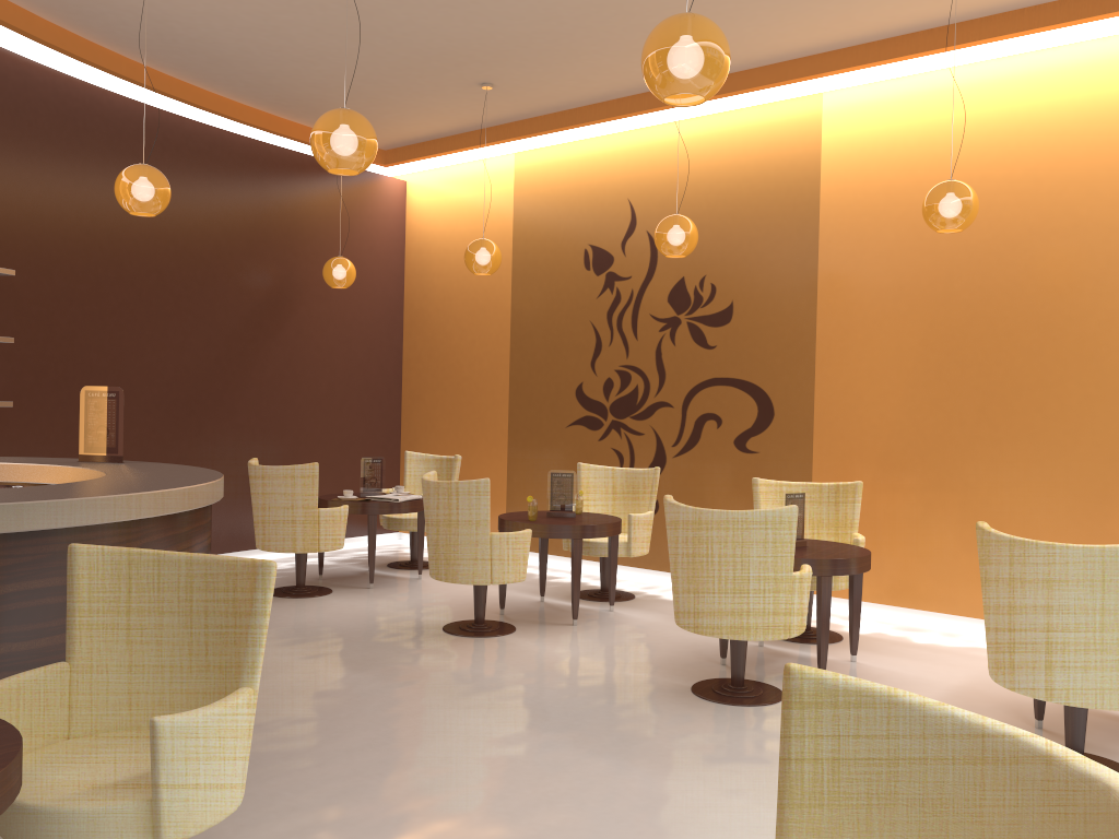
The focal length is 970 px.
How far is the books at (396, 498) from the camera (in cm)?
785.7
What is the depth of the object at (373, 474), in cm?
806.1
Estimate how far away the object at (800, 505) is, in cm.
564.8
